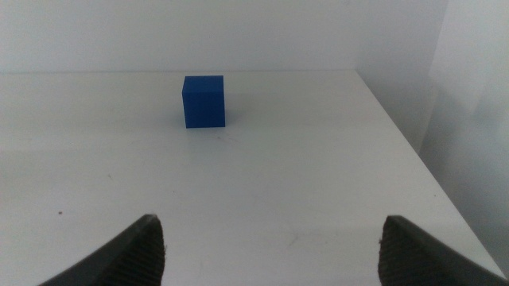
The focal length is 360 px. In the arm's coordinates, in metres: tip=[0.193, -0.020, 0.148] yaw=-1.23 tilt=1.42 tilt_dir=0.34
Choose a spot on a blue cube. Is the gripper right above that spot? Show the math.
Blue cube: at (203, 87)
Going straight down, the gripper lands: below the image
Offset right in the image ~ -0.069 m
Offset up in the image ~ 0.341 m
Image right, in the arm's axes = (cos(yaw), sin(yaw)) = (cos(-1.23), sin(-1.23)) = (0.334, -0.942)
Image up, in the arm's axes = (-sin(yaw), cos(yaw)) = (0.942, 0.334)
Move = offset right * image right + offset up * image up = -0.069 * (0.334, -0.942) + 0.341 * (0.942, 0.334) = (0.298, 0.179) m
Target = tip + move = (0.193, -0.020) + (0.298, 0.179) = (0.491, 0.159) m
Length of the move = sqrt(0.298**2 + 0.179**2) = 0.348 m
Lined up (within 0.02 m)? 0.348 >= 0.02, so no
